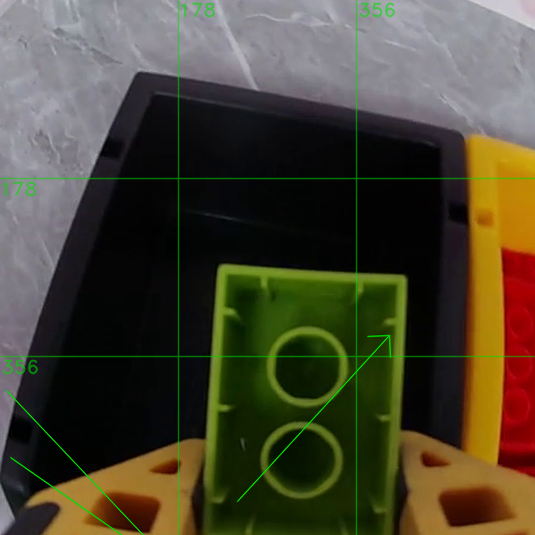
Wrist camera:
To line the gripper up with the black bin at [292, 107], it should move 0.00 m to the left and 0.04 m up.
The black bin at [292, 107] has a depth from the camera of 0.17 m.
